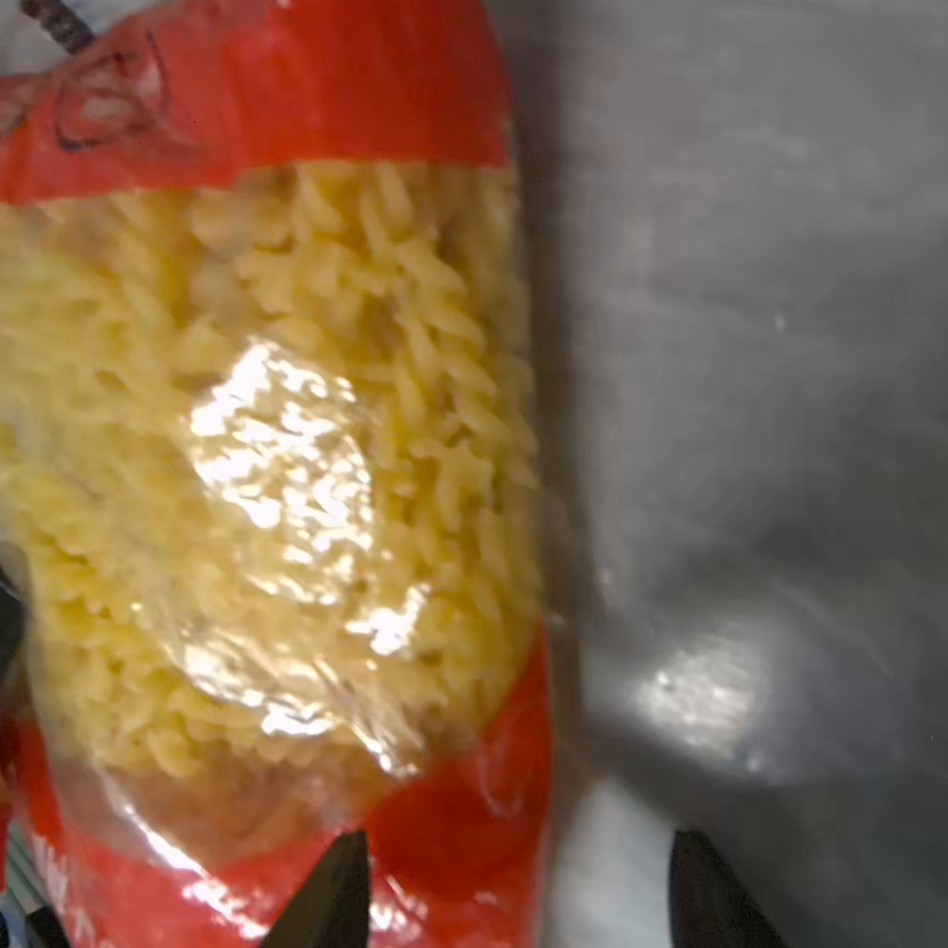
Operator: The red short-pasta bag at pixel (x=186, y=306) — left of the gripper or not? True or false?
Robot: true
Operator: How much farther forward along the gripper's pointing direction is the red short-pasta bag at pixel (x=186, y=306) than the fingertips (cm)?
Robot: 2.2
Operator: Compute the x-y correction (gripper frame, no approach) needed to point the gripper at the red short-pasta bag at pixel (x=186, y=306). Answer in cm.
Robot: left 4.1, up 7.2
